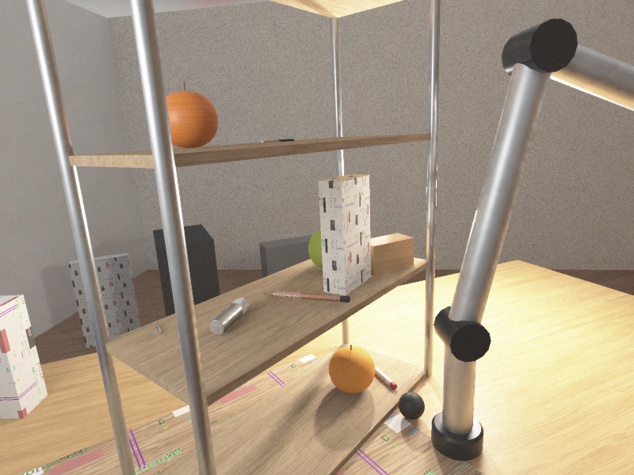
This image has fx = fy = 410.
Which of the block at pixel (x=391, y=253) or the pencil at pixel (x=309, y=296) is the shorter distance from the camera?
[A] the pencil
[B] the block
[A]
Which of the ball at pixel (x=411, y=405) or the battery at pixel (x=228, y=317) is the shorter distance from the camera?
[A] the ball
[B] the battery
[B]
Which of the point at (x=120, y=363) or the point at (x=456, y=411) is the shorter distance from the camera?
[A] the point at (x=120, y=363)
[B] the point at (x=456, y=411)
[B]
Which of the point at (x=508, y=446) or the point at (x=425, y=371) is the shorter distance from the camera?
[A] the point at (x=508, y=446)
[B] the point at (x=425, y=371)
[A]
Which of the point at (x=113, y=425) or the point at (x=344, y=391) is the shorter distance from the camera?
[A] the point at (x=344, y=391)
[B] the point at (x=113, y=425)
[B]
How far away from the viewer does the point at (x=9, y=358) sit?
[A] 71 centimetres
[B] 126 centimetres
[A]
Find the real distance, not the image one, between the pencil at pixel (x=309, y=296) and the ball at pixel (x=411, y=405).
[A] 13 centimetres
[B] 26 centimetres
[B]
